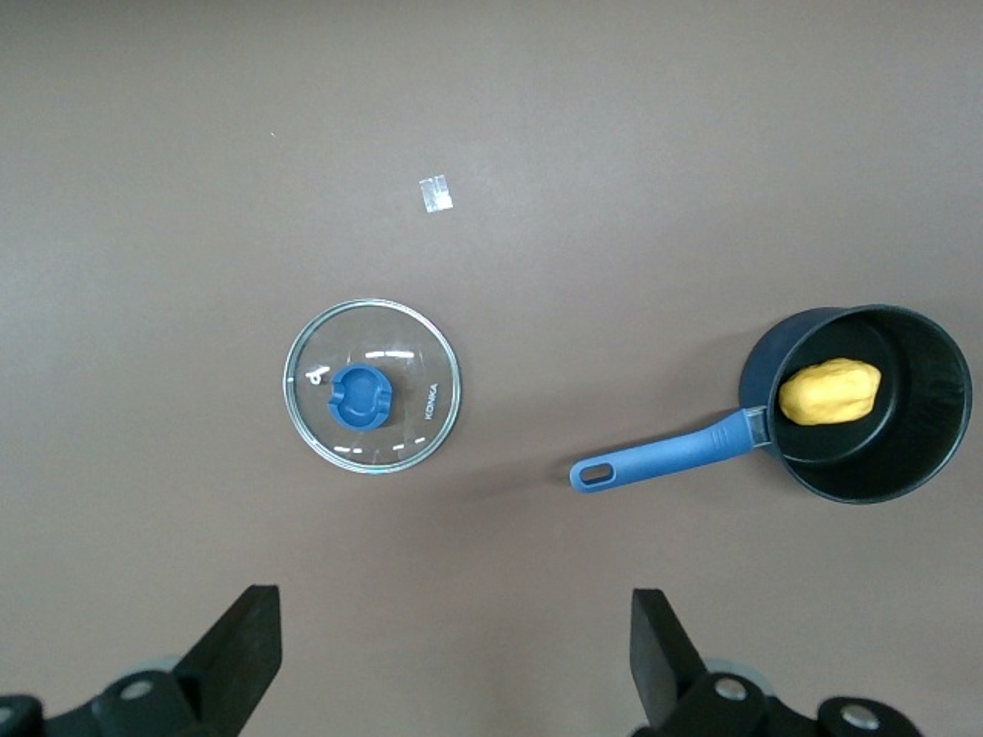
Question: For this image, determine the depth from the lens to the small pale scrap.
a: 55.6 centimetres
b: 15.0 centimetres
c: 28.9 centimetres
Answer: a

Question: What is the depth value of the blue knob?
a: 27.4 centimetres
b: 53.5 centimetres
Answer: b

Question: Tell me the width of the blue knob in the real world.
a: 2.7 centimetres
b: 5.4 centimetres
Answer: b

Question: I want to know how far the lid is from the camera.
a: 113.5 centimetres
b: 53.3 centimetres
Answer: b

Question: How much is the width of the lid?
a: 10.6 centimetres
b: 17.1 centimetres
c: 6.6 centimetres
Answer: b

